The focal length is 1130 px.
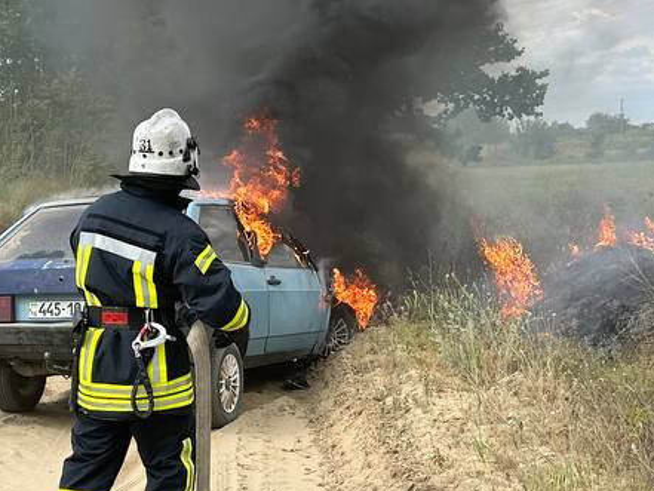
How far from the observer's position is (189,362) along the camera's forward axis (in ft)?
16.4

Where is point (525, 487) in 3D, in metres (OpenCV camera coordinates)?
(0.92, 1.14, 5.35)

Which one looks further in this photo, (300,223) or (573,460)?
(300,223)

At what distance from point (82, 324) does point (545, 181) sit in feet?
79.4

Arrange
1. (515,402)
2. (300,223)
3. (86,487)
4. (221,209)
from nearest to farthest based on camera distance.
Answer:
(86,487), (515,402), (221,209), (300,223)

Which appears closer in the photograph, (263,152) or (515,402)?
(515,402)

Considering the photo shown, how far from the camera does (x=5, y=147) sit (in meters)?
29.5

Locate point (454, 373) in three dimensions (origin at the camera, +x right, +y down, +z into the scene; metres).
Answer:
(0.87, 0.88, 7.87)

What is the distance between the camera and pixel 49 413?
8371 mm

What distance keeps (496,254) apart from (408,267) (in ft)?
3.06

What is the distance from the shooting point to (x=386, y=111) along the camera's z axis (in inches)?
543

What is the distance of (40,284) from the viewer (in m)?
7.42

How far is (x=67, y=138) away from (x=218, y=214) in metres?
22.8

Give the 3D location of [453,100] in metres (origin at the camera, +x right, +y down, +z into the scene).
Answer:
(1.68, -1.97, 15.84)

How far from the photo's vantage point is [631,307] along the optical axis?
9.85 meters

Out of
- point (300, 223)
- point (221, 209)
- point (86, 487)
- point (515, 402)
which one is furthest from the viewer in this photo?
point (300, 223)

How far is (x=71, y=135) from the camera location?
30.3 meters

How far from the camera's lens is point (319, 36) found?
13.0 m

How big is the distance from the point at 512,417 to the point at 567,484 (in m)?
1.47

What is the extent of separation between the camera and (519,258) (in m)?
12.4

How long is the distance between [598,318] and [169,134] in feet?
19.3

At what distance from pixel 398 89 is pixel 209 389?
9414 mm

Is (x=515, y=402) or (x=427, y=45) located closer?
(x=515, y=402)
